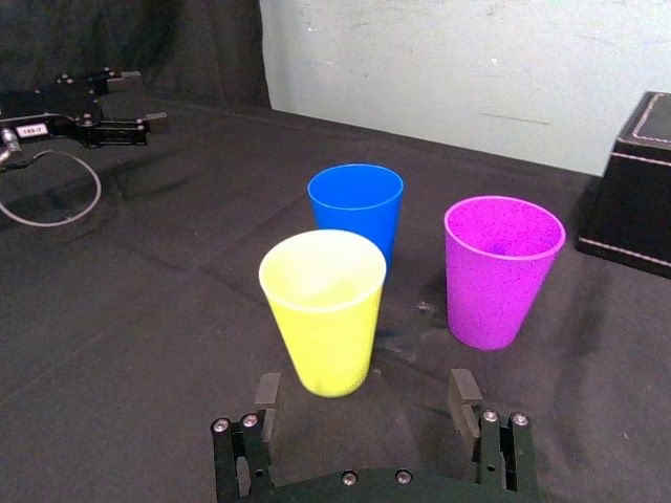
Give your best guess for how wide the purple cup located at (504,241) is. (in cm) 5.6cm, roughly.
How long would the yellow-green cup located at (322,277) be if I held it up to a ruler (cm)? Estimated 9.1cm.
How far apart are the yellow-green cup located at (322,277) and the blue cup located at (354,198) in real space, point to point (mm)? I get 96mm.
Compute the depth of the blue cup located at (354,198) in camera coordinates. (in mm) The depth is 315mm.
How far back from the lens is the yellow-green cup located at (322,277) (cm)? Estimated at 24.1cm.
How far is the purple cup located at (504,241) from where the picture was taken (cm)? 26.6cm from the camera.
